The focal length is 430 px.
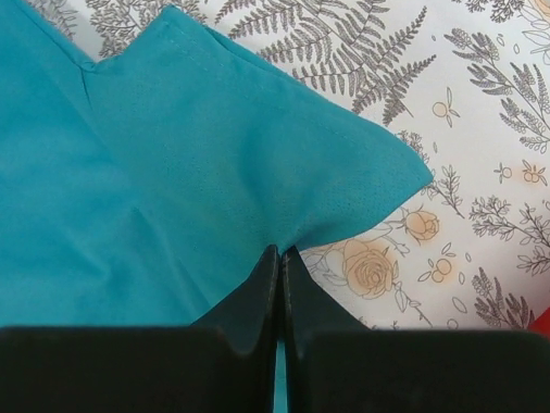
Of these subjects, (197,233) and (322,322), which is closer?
(322,322)

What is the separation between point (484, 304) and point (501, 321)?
0.014 m

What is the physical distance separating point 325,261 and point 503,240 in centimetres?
10.1

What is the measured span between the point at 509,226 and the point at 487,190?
24 mm

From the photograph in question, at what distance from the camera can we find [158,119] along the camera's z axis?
220 mm

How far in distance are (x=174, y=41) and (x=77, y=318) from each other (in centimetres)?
15.4

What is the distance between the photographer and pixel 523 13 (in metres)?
0.238

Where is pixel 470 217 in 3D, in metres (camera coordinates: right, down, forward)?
(0.109, 0.006, 0.235)

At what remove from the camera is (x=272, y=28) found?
0.234 metres

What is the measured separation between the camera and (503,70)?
0.237m

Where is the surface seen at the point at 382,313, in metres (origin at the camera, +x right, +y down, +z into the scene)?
(0.059, 0.059, 0.233)

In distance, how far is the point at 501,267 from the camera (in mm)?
235

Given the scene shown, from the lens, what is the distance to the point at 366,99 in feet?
0.769

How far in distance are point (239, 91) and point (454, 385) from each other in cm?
20.3

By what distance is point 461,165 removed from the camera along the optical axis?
235 mm

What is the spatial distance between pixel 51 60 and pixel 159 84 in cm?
5.9

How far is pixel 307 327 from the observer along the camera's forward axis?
0.078 meters

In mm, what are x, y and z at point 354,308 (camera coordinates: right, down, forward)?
(44, 55, 233)

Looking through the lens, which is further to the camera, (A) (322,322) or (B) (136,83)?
(B) (136,83)

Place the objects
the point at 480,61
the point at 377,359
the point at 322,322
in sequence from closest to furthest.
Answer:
1. the point at 377,359
2. the point at 322,322
3. the point at 480,61

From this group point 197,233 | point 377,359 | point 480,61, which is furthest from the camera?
point 480,61

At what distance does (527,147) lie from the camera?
0.236 metres

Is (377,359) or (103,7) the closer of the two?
(377,359)
